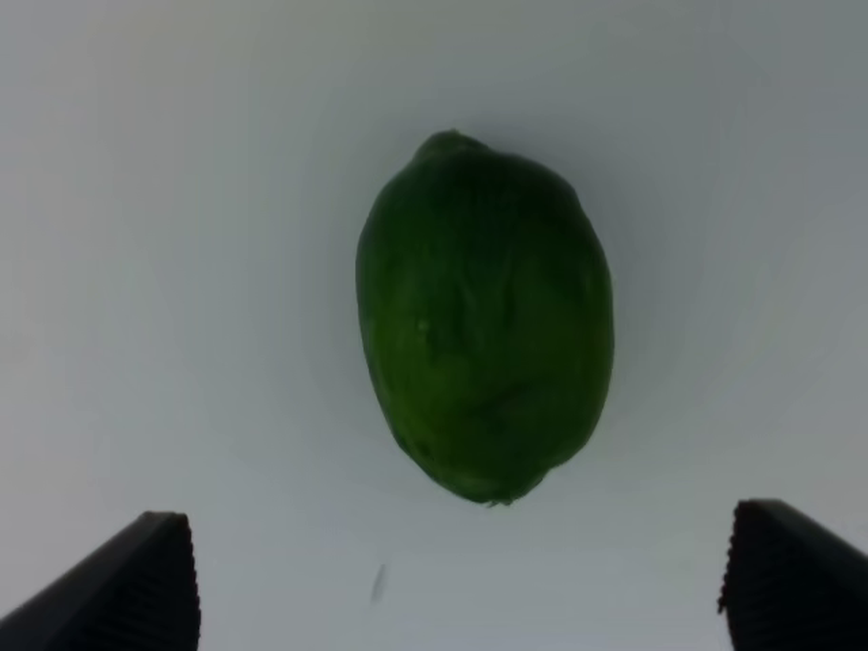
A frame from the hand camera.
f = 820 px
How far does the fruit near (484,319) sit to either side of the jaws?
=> right: 0.5 cm
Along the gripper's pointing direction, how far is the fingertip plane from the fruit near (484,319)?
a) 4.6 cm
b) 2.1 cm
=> a
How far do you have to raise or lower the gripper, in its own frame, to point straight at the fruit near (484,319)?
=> up: 1.5 cm
